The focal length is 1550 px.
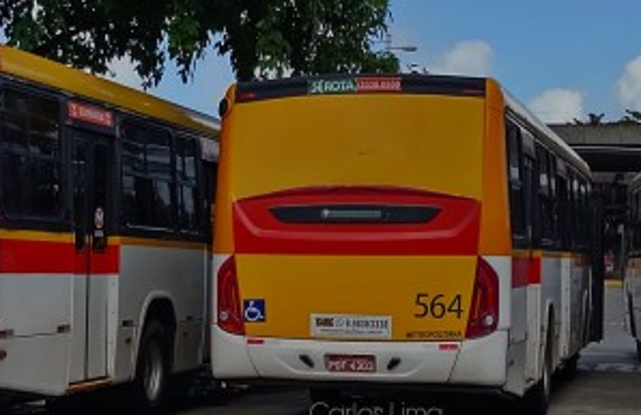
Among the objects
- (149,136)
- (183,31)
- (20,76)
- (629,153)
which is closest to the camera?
(20,76)

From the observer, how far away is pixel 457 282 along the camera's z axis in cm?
1315

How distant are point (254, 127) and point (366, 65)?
819 cm

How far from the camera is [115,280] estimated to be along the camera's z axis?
1473cm

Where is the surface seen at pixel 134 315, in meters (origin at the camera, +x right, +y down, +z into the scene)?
(-1.83, 1.06, 15.24)

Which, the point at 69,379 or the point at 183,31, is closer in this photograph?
the point at 69,379

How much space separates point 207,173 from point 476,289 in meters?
5.63

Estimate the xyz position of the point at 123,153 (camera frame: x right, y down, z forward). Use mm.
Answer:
(-1918, -524, 15063)

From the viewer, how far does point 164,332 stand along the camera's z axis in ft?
53.5

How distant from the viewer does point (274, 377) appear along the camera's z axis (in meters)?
13.5

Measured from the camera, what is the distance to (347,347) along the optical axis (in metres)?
13.3

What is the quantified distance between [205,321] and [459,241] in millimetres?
5314

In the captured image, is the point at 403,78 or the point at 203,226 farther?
the point at 203,226

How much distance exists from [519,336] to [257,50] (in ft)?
24.4

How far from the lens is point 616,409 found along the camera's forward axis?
17.3 metres

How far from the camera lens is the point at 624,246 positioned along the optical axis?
2795cm

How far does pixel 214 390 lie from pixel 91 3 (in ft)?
16.7

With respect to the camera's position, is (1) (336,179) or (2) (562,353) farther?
(2) (562,353)

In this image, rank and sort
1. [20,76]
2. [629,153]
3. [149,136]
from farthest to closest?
[629,153], [149,136], [20,76]

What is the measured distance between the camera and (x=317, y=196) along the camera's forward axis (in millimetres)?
13454

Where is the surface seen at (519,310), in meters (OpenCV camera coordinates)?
(1.79, 0.93, 13.98)

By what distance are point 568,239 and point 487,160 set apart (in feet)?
20.4

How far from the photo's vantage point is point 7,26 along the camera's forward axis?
20013mm
